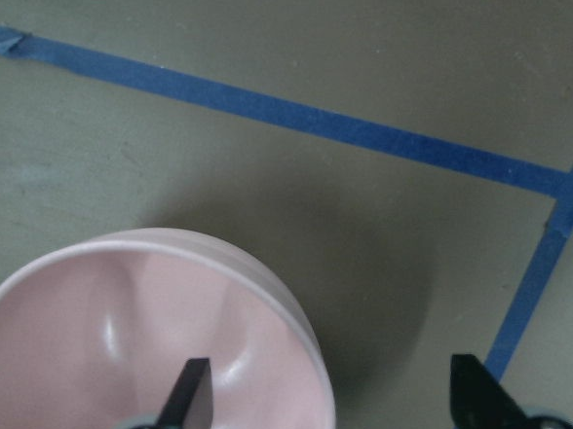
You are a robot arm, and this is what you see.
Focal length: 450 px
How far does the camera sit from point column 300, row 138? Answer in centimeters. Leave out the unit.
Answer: 16.9
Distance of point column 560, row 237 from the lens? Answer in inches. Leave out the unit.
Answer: 6.8
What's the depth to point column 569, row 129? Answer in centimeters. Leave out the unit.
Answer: 16.0
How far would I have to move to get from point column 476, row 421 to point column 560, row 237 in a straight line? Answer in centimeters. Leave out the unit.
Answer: 8.5
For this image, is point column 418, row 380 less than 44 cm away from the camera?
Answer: yes
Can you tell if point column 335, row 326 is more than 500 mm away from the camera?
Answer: no
